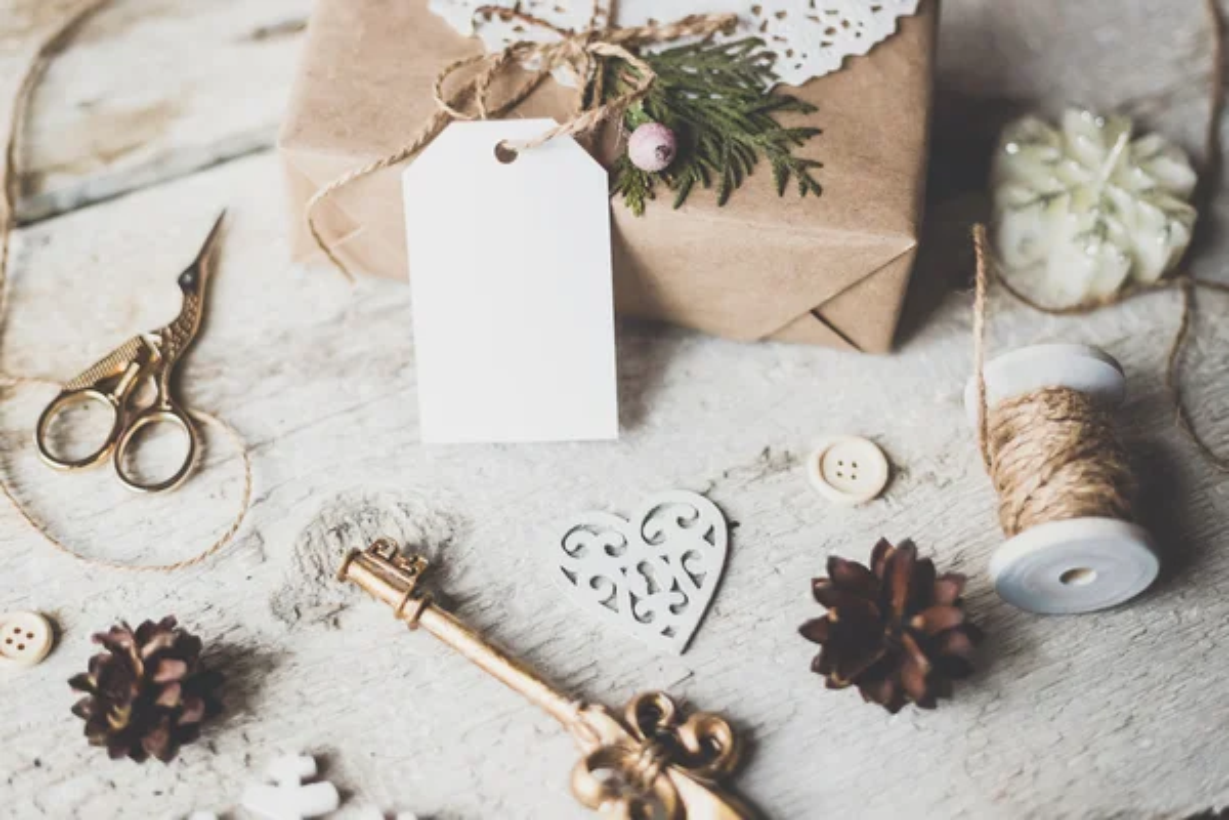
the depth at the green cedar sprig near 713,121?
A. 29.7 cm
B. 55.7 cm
B
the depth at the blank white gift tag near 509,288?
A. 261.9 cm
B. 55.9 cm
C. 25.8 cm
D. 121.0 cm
B
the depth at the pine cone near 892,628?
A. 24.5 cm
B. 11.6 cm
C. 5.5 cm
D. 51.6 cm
D
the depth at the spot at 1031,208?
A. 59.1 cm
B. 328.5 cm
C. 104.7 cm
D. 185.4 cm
A
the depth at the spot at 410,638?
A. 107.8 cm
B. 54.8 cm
B
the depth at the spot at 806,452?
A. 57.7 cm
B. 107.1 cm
A
